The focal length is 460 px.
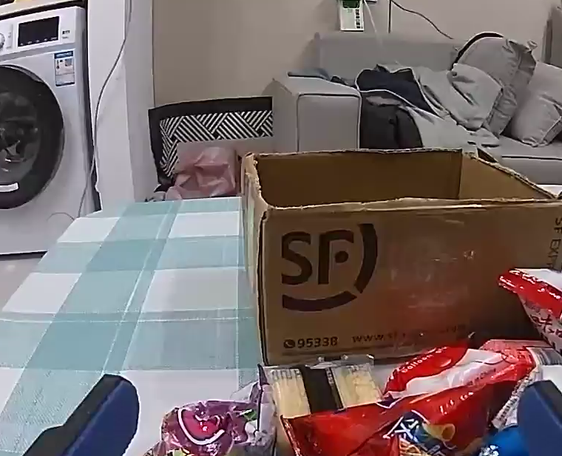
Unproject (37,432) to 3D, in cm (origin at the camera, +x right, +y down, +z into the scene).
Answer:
(-19.6, 15.6, 29.5)

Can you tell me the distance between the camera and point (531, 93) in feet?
6.963

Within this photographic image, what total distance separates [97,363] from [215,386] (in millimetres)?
117

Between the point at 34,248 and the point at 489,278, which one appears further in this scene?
the point at 34,248

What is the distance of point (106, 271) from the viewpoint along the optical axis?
0.560 m

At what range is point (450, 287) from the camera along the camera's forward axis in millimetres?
352

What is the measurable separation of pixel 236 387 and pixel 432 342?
0.172 meters

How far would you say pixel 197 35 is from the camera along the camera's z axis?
8.290 ft

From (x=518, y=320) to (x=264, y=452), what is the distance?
26.8 centimetres

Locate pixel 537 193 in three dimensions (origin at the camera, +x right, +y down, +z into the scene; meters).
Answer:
(0.243, -0.036, 0.384)

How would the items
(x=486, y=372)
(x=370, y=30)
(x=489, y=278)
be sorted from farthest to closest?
(x=370, y=30), (x=489, y=278), (x=486, y=372)

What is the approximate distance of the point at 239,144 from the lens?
272.9 centimetres

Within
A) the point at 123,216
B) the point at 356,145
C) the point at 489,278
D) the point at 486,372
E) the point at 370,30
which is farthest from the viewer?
the point at 370,30

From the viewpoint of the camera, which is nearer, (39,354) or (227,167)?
(39,354)

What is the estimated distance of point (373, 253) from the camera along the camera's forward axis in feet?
1.094

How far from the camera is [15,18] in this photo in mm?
1689

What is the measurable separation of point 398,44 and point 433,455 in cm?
263.6

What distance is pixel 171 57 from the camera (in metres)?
2.558

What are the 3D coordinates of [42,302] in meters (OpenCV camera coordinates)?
(-0.285, 0.084, 0.483)

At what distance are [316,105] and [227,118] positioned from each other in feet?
3.463

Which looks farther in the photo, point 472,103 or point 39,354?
point 472,103

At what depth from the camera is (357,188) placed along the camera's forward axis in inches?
20.80

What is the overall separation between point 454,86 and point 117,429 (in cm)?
230.8
